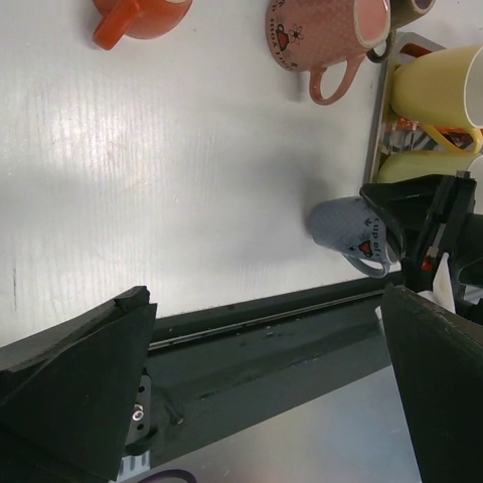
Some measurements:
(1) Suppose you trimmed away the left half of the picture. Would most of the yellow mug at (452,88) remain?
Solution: yes
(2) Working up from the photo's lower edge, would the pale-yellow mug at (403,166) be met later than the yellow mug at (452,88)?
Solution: no
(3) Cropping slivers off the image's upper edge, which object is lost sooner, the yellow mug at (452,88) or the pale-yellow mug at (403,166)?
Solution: the yellow mug
